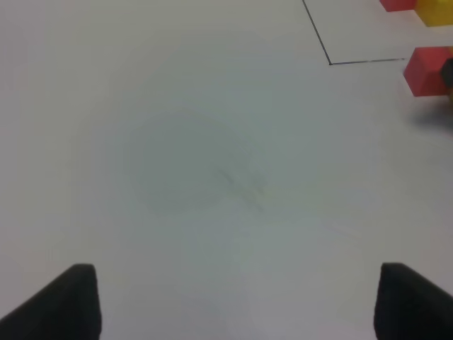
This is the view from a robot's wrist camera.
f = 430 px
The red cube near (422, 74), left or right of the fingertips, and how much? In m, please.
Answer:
For the red cube near (422, 74): 0.210 metres right.
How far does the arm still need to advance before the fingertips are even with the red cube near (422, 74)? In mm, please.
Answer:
Close to 378 millimetres.
